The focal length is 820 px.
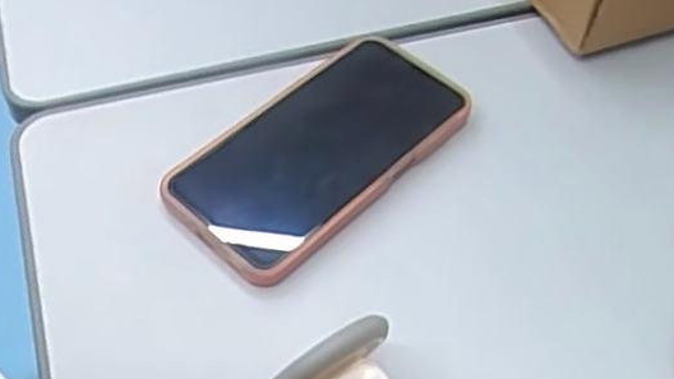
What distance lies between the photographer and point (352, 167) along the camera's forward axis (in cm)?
42.7

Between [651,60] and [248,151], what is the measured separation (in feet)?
0.849

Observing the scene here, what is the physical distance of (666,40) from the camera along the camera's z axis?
0.516m

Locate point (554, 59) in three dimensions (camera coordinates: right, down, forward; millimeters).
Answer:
(133, -80, 504)

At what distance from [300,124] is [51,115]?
0.139 metres

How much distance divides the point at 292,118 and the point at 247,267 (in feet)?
0.325

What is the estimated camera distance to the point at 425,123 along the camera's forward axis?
450 millimetres

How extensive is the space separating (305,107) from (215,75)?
6.0 centimetres

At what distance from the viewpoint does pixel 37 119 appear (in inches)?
17.77

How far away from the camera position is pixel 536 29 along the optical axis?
1.698 ft

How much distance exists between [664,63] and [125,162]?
0.334 m

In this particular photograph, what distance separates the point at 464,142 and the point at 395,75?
0.183 ft

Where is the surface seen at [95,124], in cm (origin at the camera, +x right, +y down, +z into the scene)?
(-13.9, -3.8, 46.8)

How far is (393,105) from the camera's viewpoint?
458 millimetres

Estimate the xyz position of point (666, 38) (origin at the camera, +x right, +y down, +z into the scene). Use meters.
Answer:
(0.207, -0.095, 0.517)

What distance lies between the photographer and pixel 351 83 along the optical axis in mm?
472

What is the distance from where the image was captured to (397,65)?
1.565 feet

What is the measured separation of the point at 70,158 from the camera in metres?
0.473
